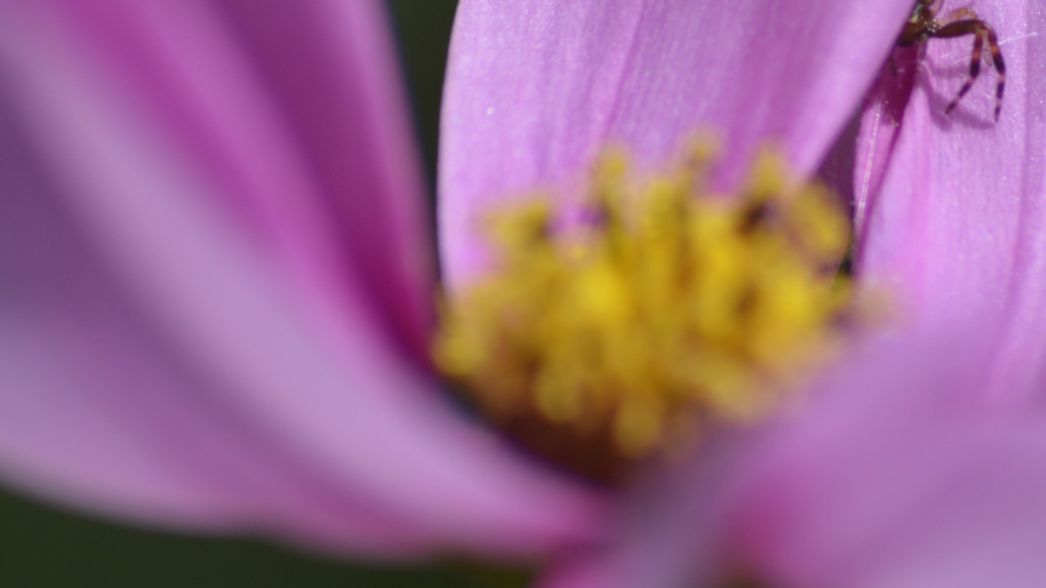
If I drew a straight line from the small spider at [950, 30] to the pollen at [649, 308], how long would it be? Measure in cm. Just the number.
2.2
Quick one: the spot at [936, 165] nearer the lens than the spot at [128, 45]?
no
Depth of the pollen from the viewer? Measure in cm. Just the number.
10.9
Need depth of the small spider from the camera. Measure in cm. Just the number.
12.5
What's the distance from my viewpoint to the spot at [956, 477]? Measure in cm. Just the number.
8.8
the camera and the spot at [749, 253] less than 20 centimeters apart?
yes
